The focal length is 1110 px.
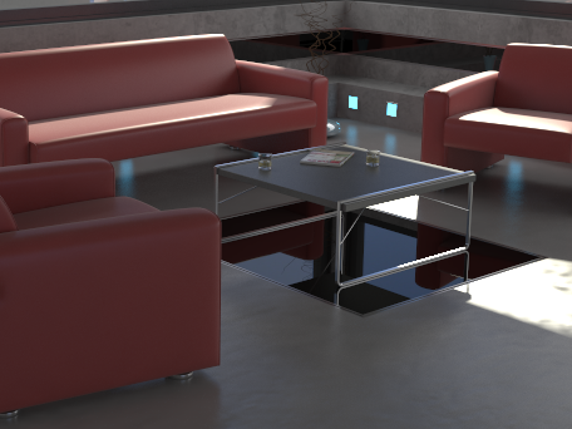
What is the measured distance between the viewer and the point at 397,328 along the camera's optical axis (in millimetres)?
5055

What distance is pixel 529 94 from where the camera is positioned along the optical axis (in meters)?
7.65

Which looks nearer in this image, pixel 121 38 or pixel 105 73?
pixel 105 73

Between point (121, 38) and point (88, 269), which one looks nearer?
point (88, 269)

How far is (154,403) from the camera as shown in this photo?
13.8 feet

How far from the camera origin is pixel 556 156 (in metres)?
6.81

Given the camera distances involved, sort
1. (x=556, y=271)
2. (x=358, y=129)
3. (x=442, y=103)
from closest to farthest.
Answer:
(x=556, y=271), (x=442, y=103), (x=358, y=129)

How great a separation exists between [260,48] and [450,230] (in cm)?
347

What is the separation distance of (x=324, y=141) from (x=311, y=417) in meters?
3.91

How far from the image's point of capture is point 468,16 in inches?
359

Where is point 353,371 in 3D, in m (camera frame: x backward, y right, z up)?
(-4.57, 0.26, -0.63)

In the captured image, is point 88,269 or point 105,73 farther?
point 105,73

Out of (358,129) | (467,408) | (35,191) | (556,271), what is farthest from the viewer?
(358,129)

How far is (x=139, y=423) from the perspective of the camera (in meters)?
4.05

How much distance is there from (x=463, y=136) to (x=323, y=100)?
1126 millimetres

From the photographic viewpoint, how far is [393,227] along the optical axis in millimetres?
6569

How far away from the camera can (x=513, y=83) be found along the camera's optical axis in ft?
25.3

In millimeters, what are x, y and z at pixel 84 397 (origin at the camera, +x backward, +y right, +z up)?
(-4238, -768, -697)

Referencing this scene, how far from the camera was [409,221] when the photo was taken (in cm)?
671

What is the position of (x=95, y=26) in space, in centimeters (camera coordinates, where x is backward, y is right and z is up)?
(-825, -143, 142)

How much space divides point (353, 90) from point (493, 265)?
3.94m

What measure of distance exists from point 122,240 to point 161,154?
4201mm

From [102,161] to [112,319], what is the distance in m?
1.19
